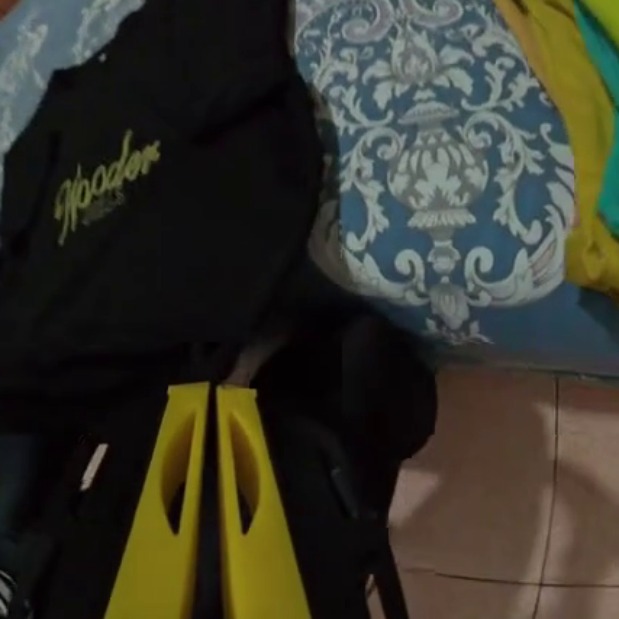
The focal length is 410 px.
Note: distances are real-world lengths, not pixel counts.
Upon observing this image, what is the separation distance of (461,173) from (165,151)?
294 mm

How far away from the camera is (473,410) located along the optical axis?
757 mm

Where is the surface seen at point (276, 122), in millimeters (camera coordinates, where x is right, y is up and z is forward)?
(-23, 167, 351)

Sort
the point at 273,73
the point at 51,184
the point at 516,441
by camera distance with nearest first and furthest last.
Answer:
1. the point at 273,73
2. the point at 51,184
3. the point at 516,441

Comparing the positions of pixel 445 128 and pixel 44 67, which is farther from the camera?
pixel 44 67

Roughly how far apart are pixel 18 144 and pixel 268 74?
1.747 ft

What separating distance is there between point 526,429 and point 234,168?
684 mm

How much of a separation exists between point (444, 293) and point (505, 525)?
634 millimetres

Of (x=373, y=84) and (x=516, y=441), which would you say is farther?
(x=516, y=441)

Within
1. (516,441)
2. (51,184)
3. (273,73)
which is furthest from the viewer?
(516,441)

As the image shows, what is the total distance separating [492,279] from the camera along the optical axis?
26.7 centimetres

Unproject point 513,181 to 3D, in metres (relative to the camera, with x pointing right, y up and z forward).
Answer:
(0.141, 0.090, 0.266)

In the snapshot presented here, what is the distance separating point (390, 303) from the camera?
307 millimetres

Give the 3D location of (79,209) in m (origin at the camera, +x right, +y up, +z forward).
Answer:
(-0.283, 0.141, 0.463)

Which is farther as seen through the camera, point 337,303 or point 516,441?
point 516,441

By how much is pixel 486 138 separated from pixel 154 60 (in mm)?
403

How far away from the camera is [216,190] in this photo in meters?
0.352

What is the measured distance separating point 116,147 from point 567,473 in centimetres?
89.1

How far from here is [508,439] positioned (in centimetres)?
71.9

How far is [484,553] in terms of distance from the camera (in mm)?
676

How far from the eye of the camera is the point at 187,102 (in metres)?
0.402

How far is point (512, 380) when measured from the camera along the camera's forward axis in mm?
741

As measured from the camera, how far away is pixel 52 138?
1.744ft
